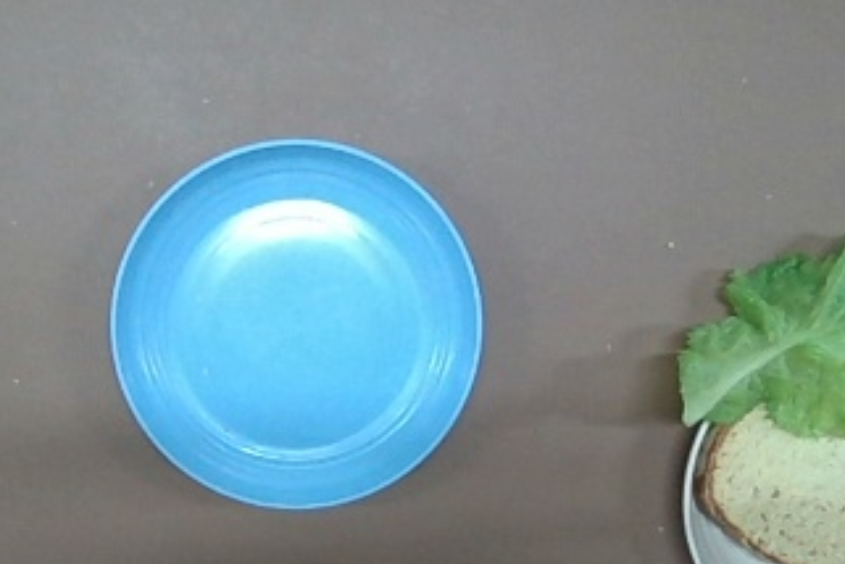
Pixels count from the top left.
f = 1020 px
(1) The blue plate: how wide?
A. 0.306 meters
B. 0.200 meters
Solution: B
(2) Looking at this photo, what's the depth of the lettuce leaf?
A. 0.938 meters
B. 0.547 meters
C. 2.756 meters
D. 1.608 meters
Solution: B
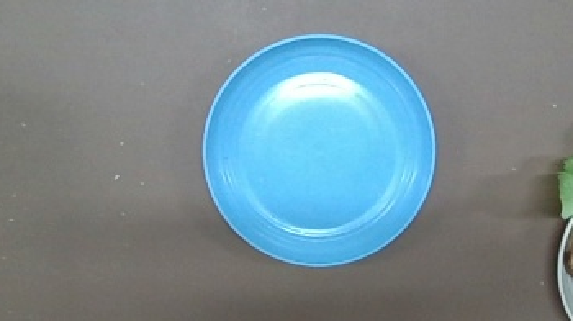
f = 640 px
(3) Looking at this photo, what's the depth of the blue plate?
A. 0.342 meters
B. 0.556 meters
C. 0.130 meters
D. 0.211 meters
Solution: B
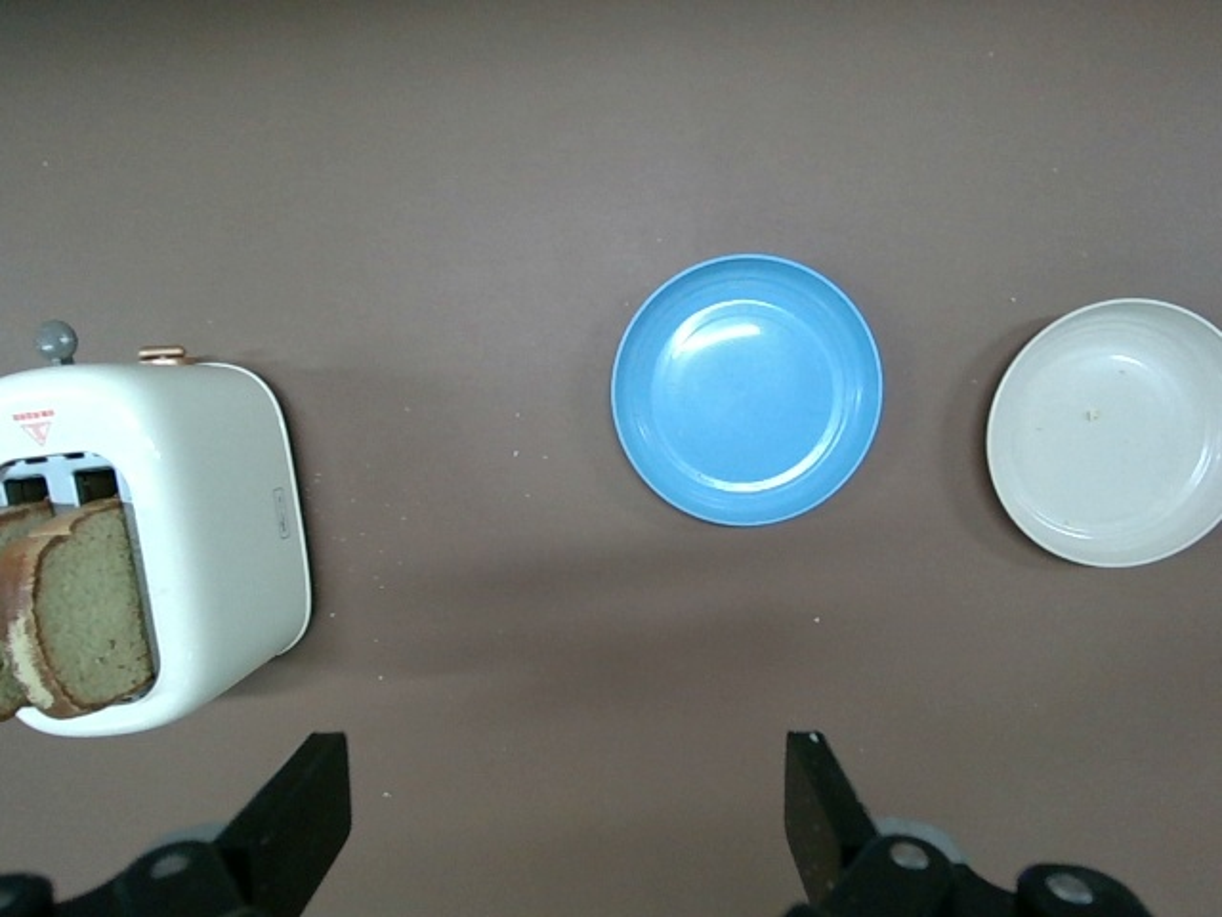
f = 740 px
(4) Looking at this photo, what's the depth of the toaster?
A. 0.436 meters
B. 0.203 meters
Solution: A
